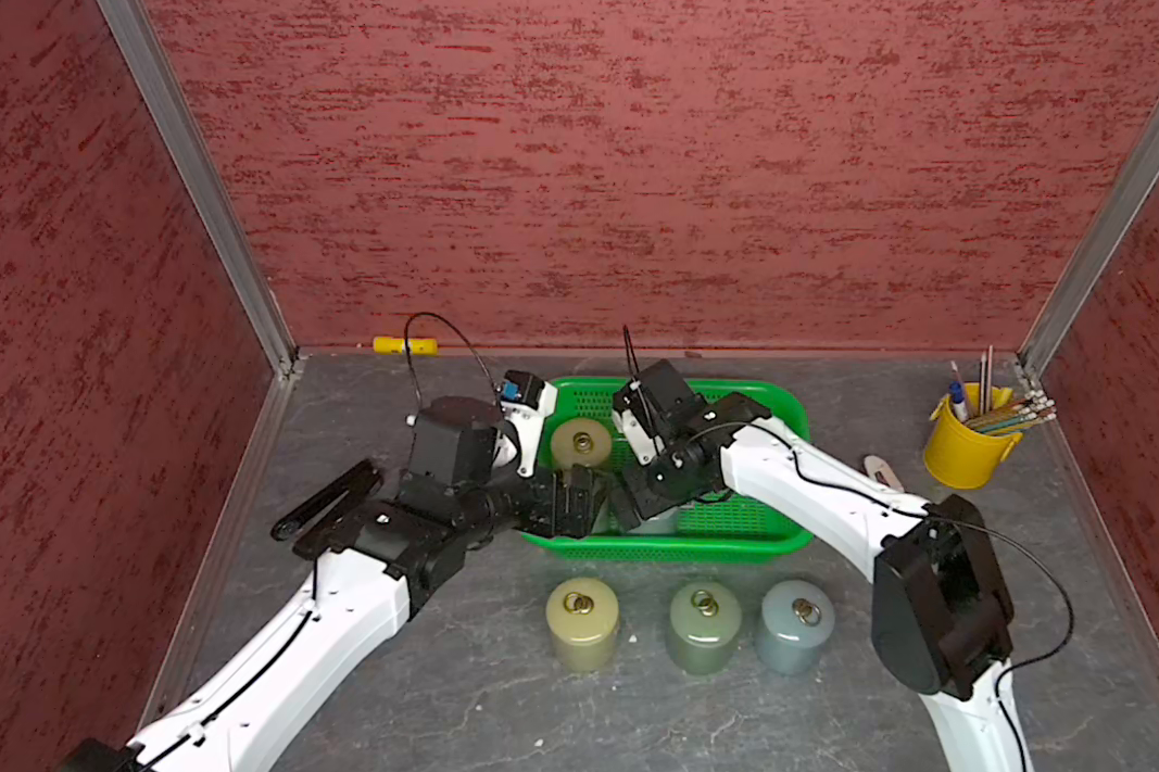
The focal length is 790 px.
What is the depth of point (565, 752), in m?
0.853
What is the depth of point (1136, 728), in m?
0.875
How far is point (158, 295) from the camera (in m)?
0.942
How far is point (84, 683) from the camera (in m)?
0.820
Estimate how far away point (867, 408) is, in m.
1.178
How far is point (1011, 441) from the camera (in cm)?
101.0
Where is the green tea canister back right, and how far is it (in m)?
(706, 617), 0.860 m
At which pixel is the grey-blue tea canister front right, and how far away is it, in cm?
(797, 620), 85.5 cm
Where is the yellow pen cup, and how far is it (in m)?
(962, 457), 1.038 m
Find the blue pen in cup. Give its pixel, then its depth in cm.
(957, 394), 102.9 cm
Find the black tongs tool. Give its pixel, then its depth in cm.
(328, 505), 102.6 cm
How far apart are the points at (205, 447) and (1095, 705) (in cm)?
115.0
